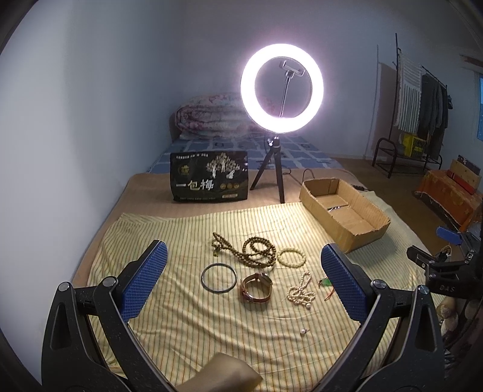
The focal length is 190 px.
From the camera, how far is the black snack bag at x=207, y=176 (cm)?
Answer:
54.1
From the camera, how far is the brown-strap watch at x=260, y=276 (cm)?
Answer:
31.8
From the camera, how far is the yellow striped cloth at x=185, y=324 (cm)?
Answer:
24.0
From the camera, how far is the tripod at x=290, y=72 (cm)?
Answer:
42.1
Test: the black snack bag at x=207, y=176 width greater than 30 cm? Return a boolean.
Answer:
false
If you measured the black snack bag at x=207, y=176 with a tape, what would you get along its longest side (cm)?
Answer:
23.3
